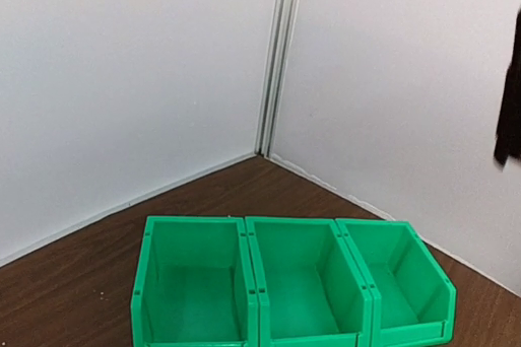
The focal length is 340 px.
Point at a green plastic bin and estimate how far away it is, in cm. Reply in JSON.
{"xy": [194, 309], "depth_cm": 39.1}
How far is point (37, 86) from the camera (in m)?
0.354
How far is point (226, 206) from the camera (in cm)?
58.4
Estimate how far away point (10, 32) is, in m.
0.289
